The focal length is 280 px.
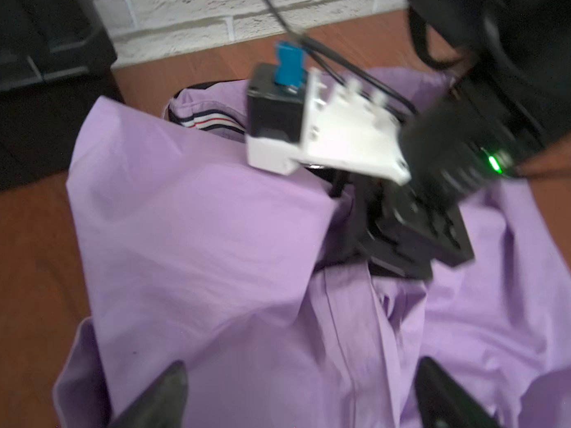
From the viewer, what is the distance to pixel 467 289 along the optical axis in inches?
8.14

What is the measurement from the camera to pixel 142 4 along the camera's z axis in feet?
1.300

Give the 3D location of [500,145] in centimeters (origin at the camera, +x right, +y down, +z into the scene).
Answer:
(10.0, -3.0, 12.2)

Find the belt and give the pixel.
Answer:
[207, 84]

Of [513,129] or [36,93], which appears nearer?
[513,129]

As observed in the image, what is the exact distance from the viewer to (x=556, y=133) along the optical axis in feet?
0.362

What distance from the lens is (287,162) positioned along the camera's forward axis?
0.489 ft

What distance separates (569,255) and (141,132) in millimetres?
388

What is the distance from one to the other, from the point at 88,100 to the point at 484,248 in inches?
13.95

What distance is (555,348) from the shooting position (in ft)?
0.623

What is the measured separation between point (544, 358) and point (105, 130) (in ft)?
1.069

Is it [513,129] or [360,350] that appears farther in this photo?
[360,350]

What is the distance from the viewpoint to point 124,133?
0.169 metres

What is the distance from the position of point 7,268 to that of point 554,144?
384mm

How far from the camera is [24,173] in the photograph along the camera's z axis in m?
0.276

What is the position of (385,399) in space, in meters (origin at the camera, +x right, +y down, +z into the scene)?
(0.056, 0.096, 0.151)

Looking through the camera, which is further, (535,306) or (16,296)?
(16,296)

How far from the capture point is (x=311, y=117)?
132mm
